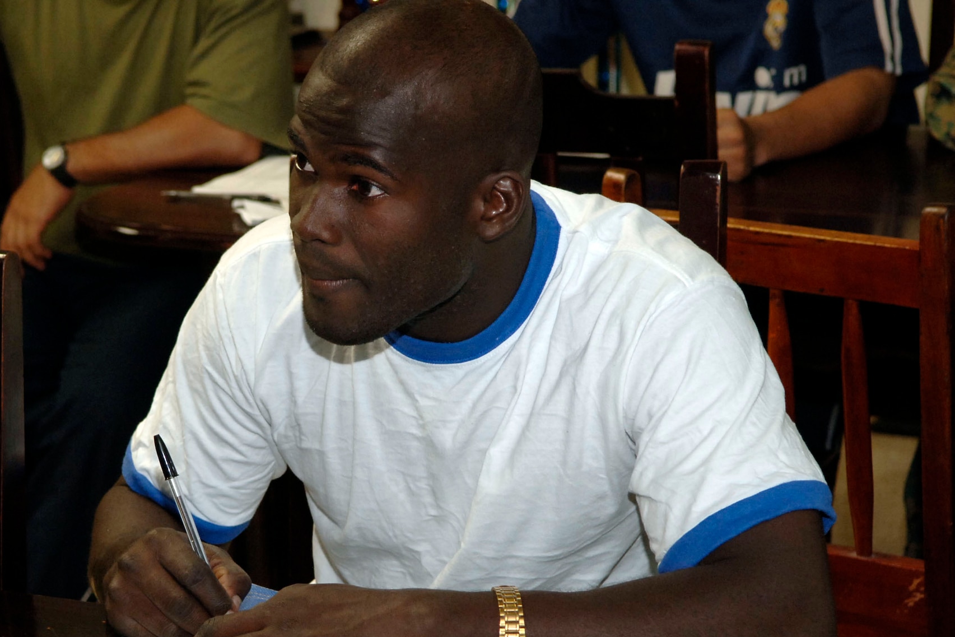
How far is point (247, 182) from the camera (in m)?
4.019
